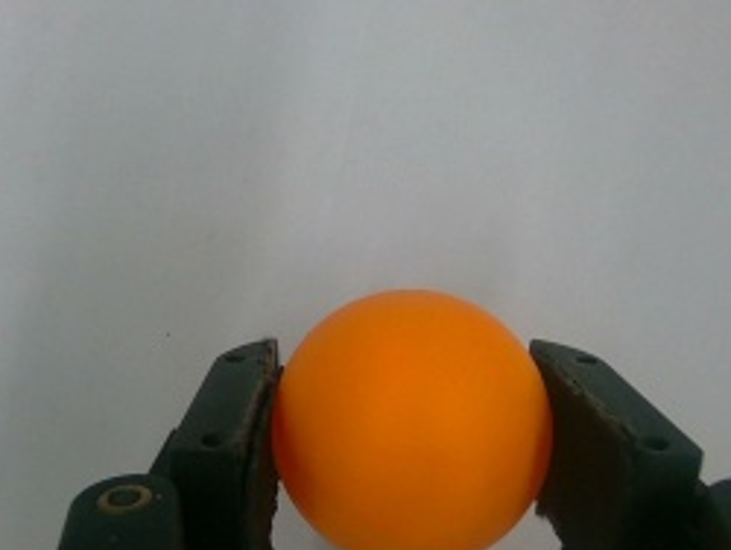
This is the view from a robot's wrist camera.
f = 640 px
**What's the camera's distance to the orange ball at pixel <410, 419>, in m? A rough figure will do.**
0.07 m

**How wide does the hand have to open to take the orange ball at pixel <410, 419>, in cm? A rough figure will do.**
4 cm

